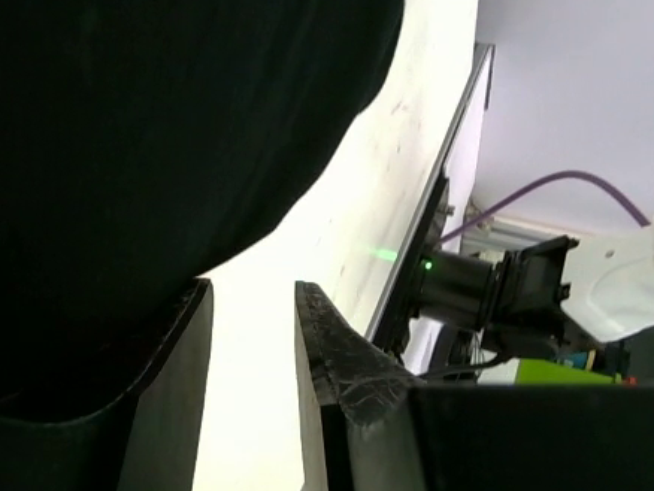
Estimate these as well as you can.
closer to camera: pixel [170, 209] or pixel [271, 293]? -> pixel [170, 209]
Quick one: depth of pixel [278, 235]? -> 23.0 cm
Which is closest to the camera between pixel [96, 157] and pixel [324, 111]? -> pixel [96, 157]
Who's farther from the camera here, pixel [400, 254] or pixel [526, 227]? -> pixel [526, 227]
